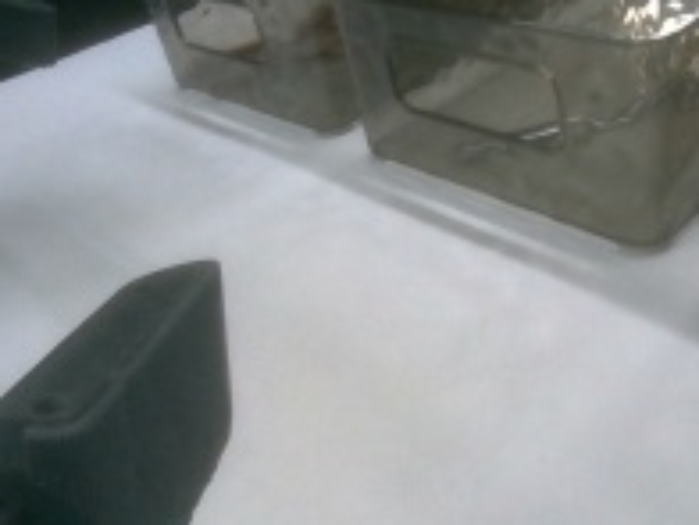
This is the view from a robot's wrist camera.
Given pixel (237,251) and pixel (319,519), return the one closer to the camera.
1. pixel (319,519)
2. pixel (237,251)
-> 1
At what distance from the camera does pixel (30,119) appear?
1. 47.6 cm
2. 100.9 cm
-> 1
is the camera less than 48 cm away from pixel (629,119)
1. Yes
2. No
-> 1
Checking: how far is pixel (319,519) from pixel (504,469)?
1. 2.8 cm
2. 5.0 cm
-> 2
How far would I have to move to get from pixel (212,226) to pixel (237,251) in a straight line?
1. 2.6 cm
2. 0.4 cm
3. 0.8 cm
4. 1.4 cm
-> 1
